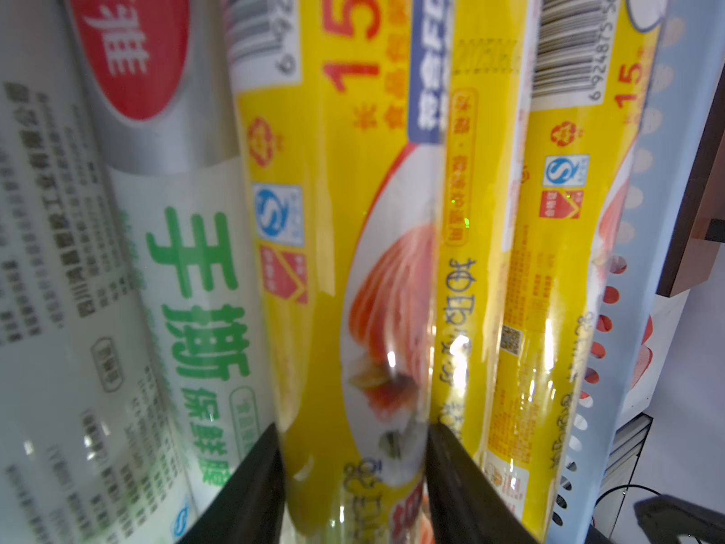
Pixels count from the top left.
Looking through the camera, the spot at (x=541, y=167) is about 10.0 cm away.
Looking through the camera, the spot at (x=374, y=466) is about 7.1 cm away.
Looking through the camera, the spot at (x=252, y=322) is about 8.5 cm away.
